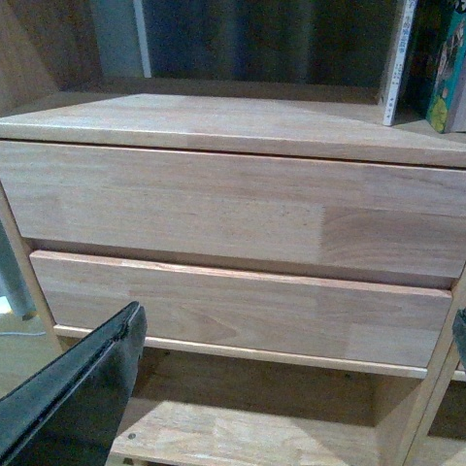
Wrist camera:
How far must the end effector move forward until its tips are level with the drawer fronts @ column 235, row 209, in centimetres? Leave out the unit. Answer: 31.1
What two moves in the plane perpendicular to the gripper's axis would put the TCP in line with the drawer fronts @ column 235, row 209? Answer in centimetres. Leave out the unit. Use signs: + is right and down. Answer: -3.9, 11.8
